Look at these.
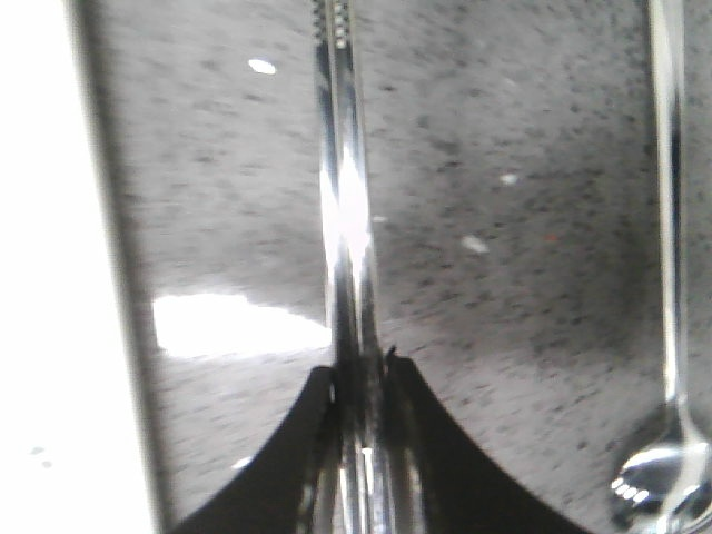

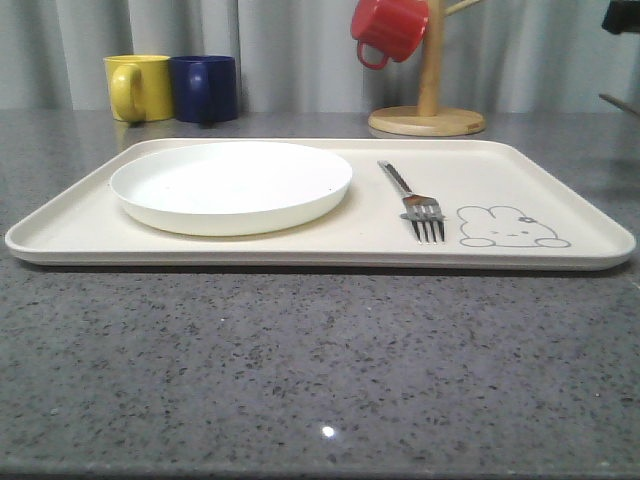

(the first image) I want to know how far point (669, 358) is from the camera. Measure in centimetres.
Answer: 17.0
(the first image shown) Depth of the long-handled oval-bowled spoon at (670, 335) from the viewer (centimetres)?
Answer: 16.9
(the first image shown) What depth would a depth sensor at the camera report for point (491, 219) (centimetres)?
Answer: 16.6
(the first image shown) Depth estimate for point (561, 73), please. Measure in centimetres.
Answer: 15.8
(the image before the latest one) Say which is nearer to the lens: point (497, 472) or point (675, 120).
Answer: point (497, 472)
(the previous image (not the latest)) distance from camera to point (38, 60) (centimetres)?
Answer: 16.3
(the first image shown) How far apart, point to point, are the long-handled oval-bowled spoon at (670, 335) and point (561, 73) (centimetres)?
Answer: 8.6
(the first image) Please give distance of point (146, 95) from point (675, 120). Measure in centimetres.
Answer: 15.5
